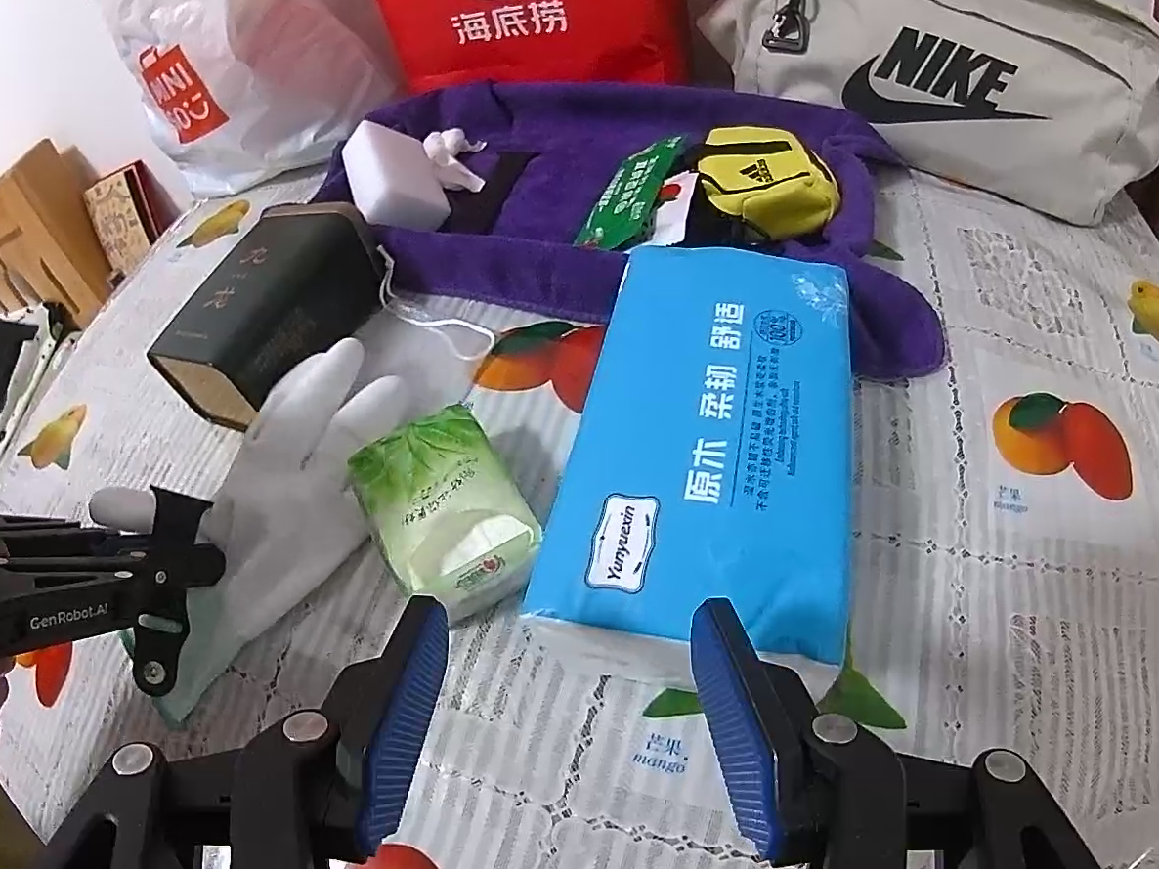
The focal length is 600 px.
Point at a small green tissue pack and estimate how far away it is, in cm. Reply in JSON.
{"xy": [450, 508], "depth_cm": 21.0}
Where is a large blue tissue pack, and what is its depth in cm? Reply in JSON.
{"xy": [714, 440], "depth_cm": 17.0}
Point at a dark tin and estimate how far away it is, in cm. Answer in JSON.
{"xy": [275, 313], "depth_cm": 25.7}
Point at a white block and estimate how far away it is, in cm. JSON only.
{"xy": [392, 176], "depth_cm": 31.0}
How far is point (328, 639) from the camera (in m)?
0.22
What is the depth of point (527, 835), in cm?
16.7
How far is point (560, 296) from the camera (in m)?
0.28
